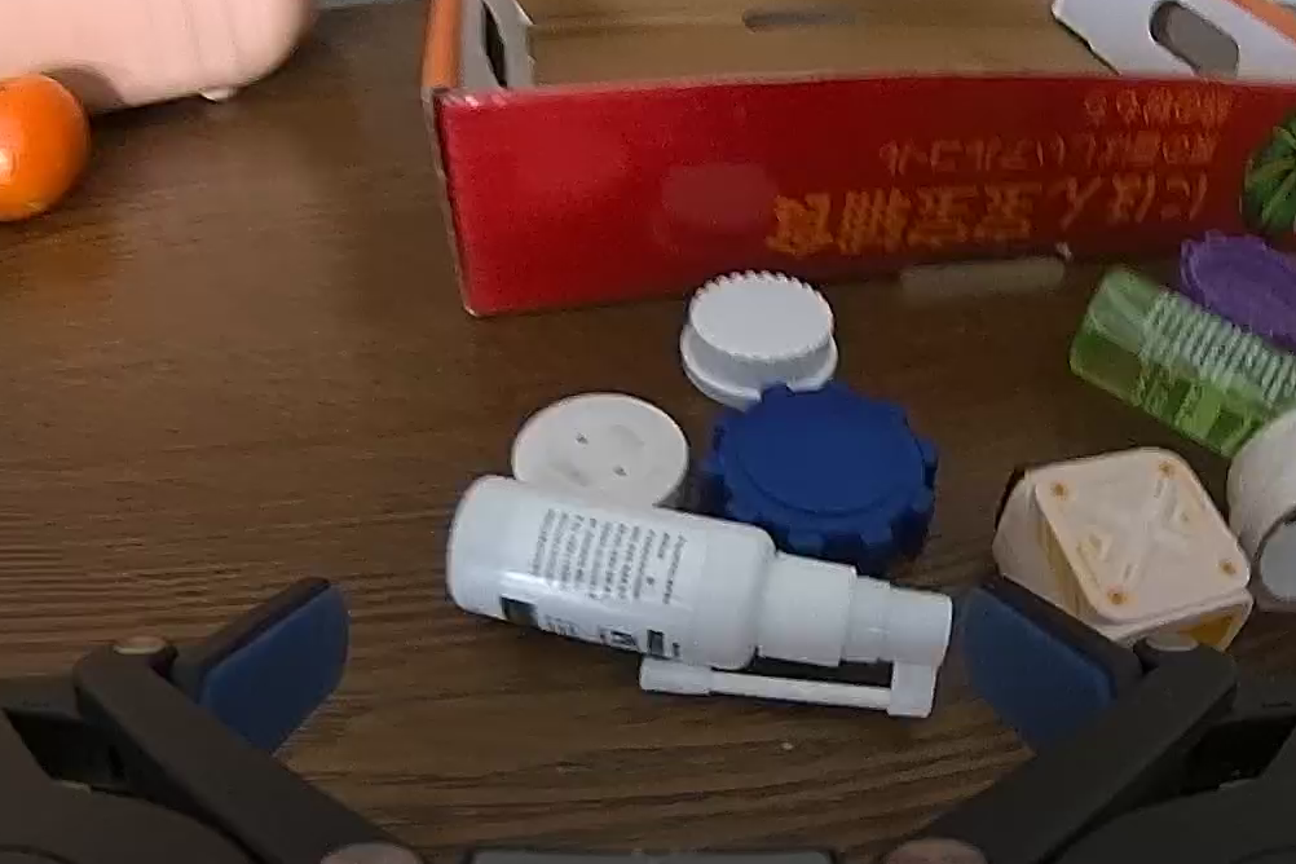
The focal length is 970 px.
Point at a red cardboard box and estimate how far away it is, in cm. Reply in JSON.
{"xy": [869, 185], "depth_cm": 26.3}
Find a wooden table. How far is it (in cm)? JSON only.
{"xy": [171, 418], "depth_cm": 24.3}
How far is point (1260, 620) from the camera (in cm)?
18.5
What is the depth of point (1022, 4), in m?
0.47
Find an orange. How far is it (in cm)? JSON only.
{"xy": [16, 146], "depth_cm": 30.8}
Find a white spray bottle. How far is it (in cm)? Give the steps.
Location: (662, 586)
Endpoints: (445, 553), (943, 662)
Size in the image = sqrt((943 - 445)^2 + (662 - 553)^2) = 510 px
Real size: about 9.7 cm
Depth = focal length * real size / size in the image = 970 * 9.7 / 510 = 18.4 cm
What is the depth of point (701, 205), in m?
0.26
